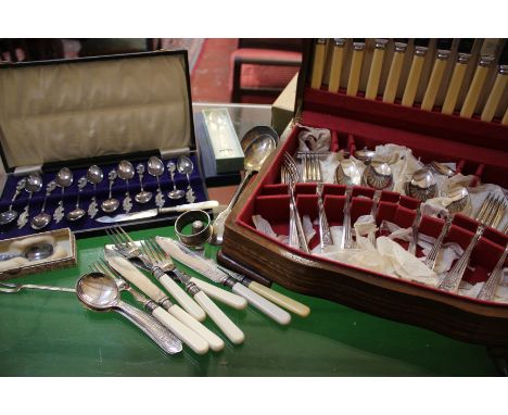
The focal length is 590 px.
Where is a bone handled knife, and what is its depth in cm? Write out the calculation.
Position in the image: (479, 77)
Edge pixels: (465, 117), (493, 39)
Apparent size = √((493 - 465)² + (117 - 39)²) = 83 px
Real size ≈ 10.5 cm
Distance from the camera = focal length · real size / apparent size = 590 · 10.5 / 83 = 74.6 cm
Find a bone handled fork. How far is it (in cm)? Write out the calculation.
Position in the image: (154, 271)
Edge pixels: (110, 228), (204, 318)
Apparent size = √((204 - 110)² + (318 - 228)²) = 130 px
Real size ≈ 15.8 cm
Distance from the camera = focal length · real size / apparent size = 590 · 15.8 / 130 = 71.7 cm
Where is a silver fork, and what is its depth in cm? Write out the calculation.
Position in the image: (292, 199)
Edge pixels: (287, 152), (306, 252)
Apparent size = √((306 - 287)² + (252 - 152)²) = 102 px
Real size ≈ 13.5 cm
Distance from the camera = focal length · real size / apparent size = 590 · 13.5 / 102 = 78.1 cm
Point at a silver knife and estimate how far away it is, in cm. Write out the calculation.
Position in the image: (156, 212)
Edge pixels: (97, 221), (217, 202)
Apparent size = √((217 - 97)² + (221 - 202)²) = 121 px
Real size ≈ 15.8 cm
Distance from the camera = focal length · real size / apparent size = 590 · 15.8 / 121 = 77.0 cm
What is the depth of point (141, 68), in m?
0.79
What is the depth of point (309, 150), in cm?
82.4
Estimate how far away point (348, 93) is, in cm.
82.2
